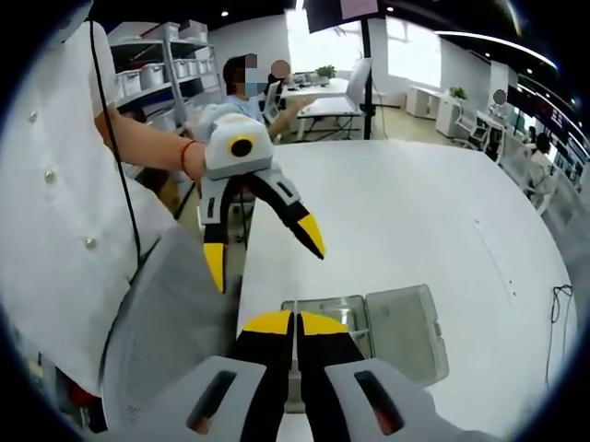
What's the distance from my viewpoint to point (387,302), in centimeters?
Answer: About 25.2 cm.
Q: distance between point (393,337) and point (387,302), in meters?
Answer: About 0.056 m.
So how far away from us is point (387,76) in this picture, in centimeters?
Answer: About 328.6 cm.
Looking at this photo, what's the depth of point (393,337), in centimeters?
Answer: About 21.7 cm.
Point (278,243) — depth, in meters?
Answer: About 0.390 m.
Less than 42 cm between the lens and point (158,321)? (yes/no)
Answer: Yes.
